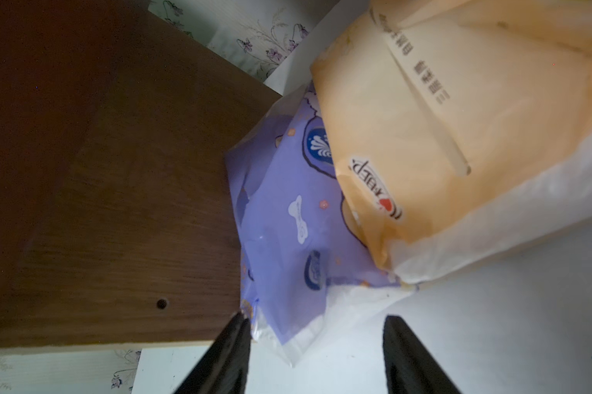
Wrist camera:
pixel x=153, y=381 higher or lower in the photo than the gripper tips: lower
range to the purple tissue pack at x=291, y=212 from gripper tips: 45 millimeters
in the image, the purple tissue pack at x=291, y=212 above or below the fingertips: above
